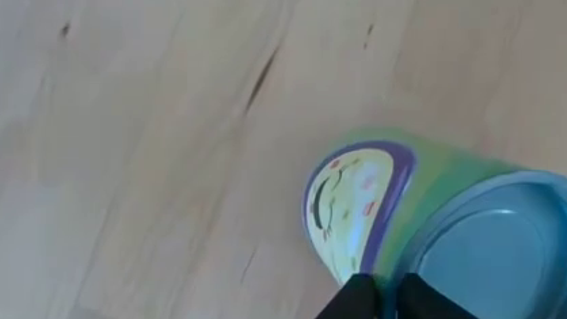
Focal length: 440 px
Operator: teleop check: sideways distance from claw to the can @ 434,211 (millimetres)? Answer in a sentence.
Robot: The lateral move that lines the hand up with the can @ 434,211 is 12 mm to the right.
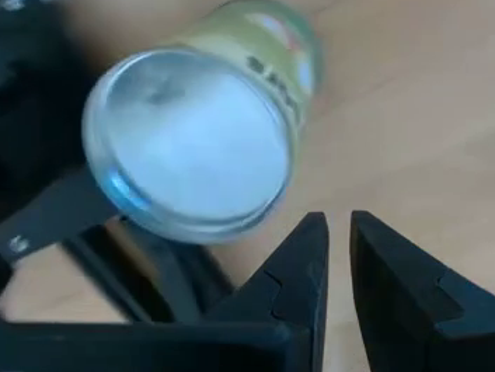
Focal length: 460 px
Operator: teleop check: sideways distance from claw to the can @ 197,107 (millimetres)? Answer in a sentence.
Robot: The lateral move that lines the hand up with the can @ 197,107 is 39 mm to the left.
